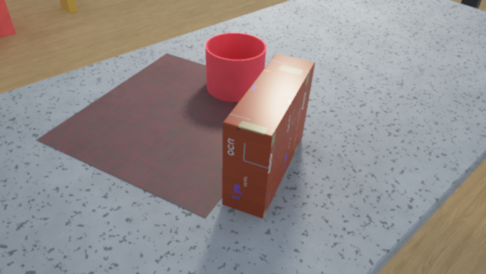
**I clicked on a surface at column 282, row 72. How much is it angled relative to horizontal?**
Around 0°

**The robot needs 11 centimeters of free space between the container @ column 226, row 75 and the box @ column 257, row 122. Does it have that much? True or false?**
False

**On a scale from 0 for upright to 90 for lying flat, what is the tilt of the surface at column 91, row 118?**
Around 90°

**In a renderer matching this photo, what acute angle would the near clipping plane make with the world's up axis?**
Around 39°

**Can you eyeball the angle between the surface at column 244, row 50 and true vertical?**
Around 0°

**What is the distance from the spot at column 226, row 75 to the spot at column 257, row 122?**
Around 20 centimeters

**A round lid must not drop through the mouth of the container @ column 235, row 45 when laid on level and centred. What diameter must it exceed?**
Around 8 centimeters

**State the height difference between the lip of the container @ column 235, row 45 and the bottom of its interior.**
Around 6 centimeters

